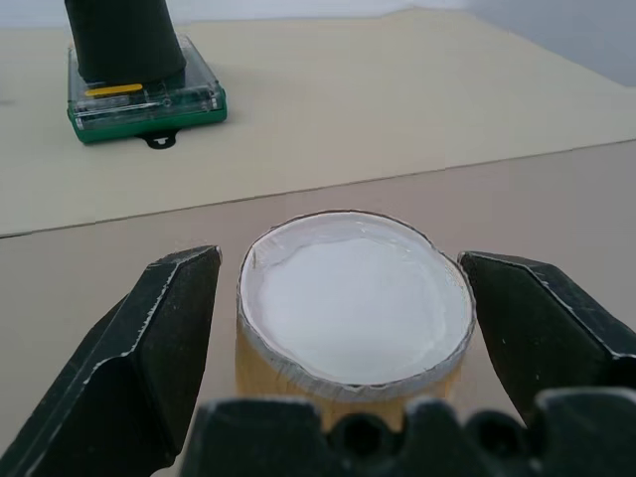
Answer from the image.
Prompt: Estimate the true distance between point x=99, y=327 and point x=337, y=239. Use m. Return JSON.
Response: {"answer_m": 0.057}

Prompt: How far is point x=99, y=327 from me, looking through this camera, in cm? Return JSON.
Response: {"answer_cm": 6.0}

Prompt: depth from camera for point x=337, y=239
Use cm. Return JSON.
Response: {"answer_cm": 9.9}

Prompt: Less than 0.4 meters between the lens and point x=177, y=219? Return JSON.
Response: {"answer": true}

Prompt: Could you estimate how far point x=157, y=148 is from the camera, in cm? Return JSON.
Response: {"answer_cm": 28.5}

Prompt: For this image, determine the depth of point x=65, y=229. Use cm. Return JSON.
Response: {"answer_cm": 21.5}

